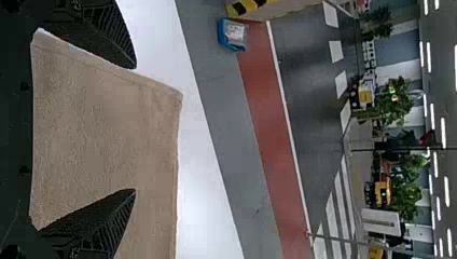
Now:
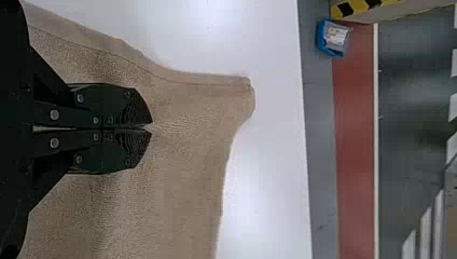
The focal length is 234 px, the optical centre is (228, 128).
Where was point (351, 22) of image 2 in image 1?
[247, 20]
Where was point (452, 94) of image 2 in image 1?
[335, 76]
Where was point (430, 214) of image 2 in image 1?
[339, 176]
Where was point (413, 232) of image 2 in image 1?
[330, 194]
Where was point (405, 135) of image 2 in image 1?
[309, 114]
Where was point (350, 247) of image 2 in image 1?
[285, 221]
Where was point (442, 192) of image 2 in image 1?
[344, 156]
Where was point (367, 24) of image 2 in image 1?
[260, 22]
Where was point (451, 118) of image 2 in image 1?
[338, 96]
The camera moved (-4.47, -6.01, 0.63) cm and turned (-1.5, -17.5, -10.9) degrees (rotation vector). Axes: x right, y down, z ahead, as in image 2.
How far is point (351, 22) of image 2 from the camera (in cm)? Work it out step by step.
In image 1: (247, 20)
Lens distortion: small
Corrected for the turn = (247, 20) rotated by (1.5, 17.5, 10.9) degrees = (347, 16)
Disparity in y = 16 - 22 = -6 px, too small to triangulate
Depth: about 210.7 cm
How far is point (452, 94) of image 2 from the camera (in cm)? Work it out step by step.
In image 1: (335, 76)
Lens distortion: small
Corrected for the turn = (335, 76) rotated by (1.5, 17.5, 10.9) degrees = (452, 91)
Disparity in y = 91 - 94 = -3 px, too small to triangulate
Depth: about 492.7 cm
